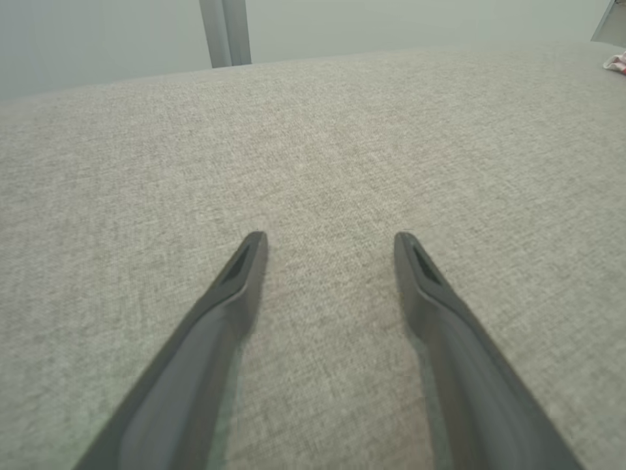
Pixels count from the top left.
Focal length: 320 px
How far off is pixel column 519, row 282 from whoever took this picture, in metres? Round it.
0.10
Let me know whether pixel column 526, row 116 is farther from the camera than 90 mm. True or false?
true
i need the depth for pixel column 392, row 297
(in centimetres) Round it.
10
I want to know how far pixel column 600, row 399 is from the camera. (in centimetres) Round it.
8
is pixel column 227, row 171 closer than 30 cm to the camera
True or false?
true
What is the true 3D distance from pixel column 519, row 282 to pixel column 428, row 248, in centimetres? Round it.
3
